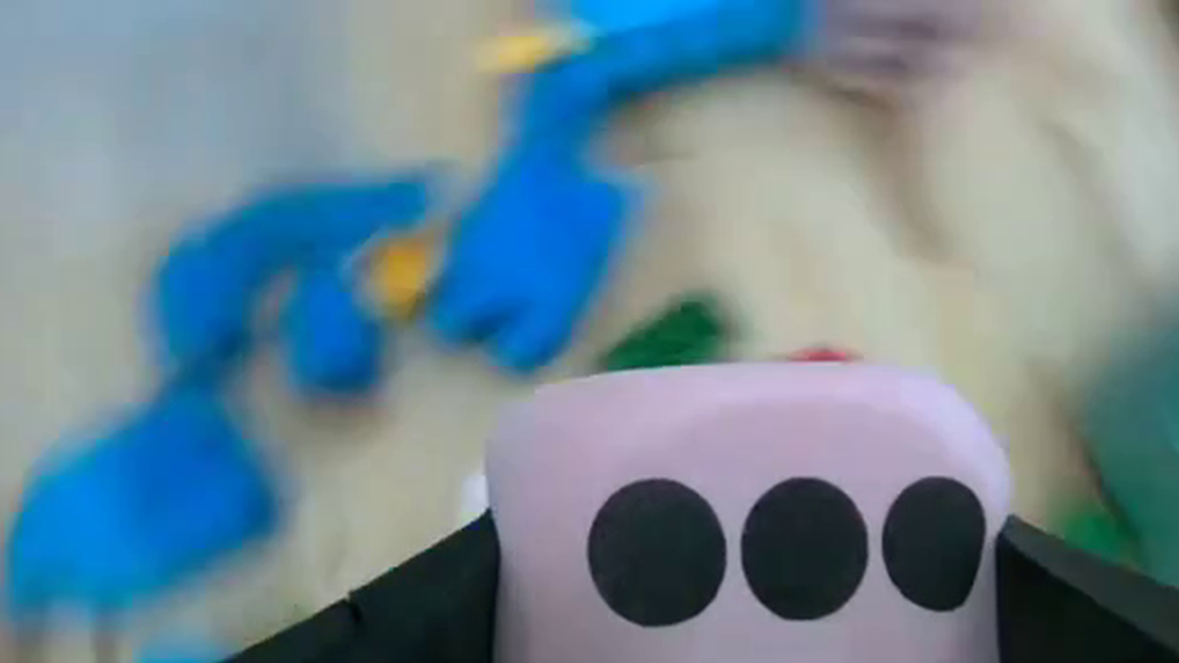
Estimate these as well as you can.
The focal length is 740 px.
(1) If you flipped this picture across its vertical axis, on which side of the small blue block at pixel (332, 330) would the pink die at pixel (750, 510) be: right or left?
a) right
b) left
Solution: b)
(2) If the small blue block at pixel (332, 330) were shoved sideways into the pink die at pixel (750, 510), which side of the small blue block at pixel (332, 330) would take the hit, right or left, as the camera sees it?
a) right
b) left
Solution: a)
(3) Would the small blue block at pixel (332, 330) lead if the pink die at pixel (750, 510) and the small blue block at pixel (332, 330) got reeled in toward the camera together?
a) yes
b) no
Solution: b)
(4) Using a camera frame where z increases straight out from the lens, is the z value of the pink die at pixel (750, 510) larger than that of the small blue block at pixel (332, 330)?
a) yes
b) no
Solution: b)
